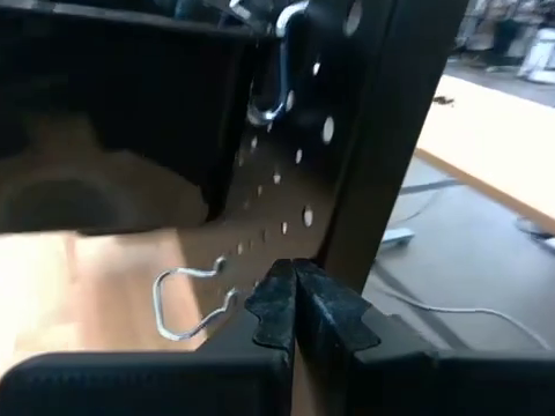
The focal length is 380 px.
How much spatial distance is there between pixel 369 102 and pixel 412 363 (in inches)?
3.02

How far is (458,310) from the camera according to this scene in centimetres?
151.0

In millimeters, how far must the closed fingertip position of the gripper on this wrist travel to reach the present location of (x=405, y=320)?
1467

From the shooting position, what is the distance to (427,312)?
1484mm

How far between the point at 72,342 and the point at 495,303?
1.697 metres

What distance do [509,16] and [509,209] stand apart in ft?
14.895

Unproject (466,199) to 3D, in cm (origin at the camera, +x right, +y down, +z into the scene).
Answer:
(113.4, -5.2, 231.6)

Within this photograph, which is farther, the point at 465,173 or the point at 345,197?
the point at 465,173

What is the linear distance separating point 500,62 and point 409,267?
3687 mm

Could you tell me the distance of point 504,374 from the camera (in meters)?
0.036

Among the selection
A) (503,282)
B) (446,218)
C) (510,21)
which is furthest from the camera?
(510,21)

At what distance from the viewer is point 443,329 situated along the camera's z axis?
1.422 metres

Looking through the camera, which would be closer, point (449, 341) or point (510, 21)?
point (449, 341)

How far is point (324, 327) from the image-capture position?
7.1cm

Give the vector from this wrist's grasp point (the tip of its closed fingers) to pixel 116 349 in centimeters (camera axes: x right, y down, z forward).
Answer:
(-12.4, 8.7, 16.1)

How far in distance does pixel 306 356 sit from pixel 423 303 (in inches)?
62.55

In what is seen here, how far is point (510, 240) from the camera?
1981mm

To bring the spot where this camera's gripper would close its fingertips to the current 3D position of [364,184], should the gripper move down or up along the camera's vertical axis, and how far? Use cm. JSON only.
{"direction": "up", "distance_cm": 2.6}

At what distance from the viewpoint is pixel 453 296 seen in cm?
157.8

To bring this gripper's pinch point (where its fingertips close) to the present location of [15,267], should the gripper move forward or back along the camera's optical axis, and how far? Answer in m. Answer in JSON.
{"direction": "forward", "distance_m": 0.216}

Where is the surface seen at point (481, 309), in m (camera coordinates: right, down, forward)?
(0.811, 0.404, 1.533)

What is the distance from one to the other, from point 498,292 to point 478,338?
318mm

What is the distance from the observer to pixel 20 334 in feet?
0.880

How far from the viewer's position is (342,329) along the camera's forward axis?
6.6 cm

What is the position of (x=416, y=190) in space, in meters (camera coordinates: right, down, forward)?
(0.850, -0.110, 2.348)

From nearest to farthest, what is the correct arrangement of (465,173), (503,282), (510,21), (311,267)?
(311,267), (465,173), (503,282), (510,21)

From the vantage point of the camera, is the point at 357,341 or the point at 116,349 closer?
the point at 357,341
